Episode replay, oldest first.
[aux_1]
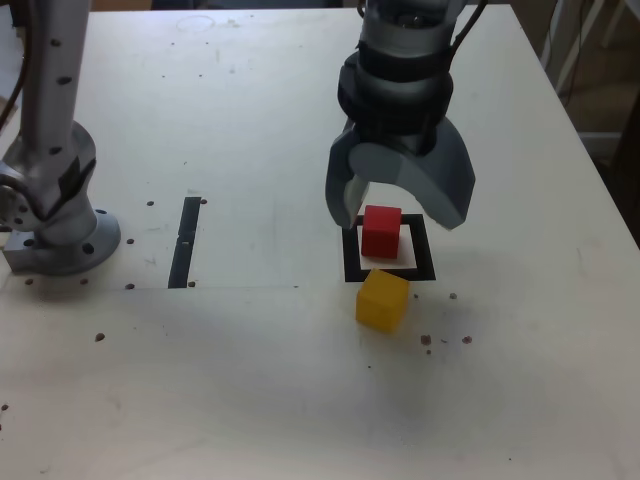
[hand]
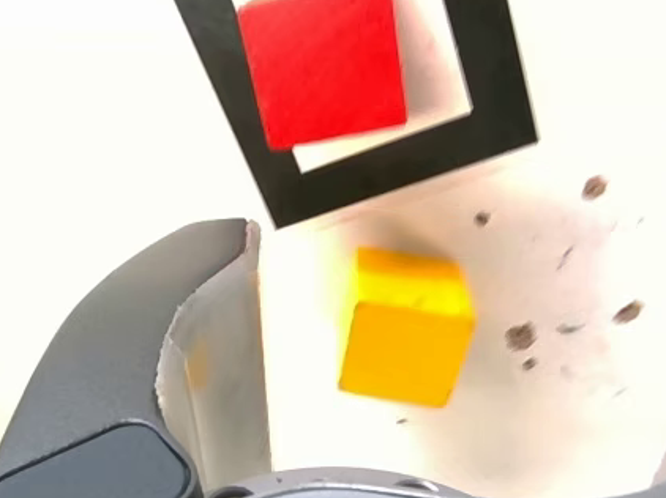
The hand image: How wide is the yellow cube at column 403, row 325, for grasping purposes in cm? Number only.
4.2
